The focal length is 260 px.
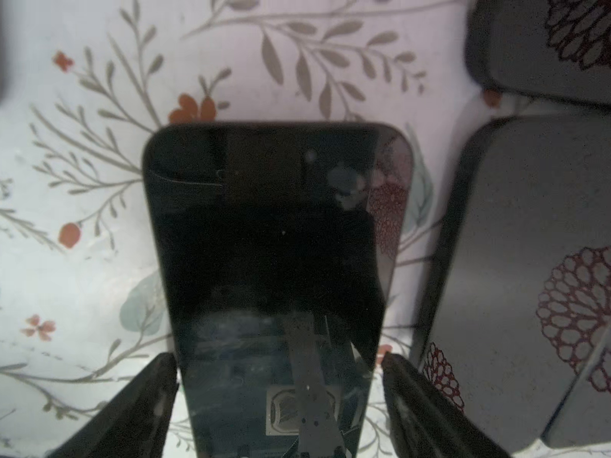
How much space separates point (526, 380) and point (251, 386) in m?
0.116

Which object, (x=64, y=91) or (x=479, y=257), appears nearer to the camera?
(x=64, y=91)

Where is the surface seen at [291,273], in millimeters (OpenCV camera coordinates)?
(-5, 13, 78)

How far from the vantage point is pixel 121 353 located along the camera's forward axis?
0.296 ft

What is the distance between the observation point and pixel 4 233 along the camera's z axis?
0.068 m

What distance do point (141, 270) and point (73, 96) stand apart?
5.0cm

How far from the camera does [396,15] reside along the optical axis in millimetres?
67

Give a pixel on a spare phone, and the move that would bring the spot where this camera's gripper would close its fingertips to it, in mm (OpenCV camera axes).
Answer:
(275, 260), offset (2, -39, -20)

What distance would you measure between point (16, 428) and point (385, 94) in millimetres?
180

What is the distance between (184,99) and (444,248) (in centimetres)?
9.2

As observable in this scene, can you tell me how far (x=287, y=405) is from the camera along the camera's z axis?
0.328ft

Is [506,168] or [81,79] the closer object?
[81,79]

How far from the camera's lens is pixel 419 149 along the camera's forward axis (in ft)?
0.266

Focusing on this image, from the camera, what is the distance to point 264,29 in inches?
2.45

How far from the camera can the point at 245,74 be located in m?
0.065

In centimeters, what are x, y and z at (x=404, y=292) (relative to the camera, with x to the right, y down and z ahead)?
(3.6, 2.2, 10.1)

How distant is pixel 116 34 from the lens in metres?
0.056

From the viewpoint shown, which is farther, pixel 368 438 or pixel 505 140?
pixel 368 438
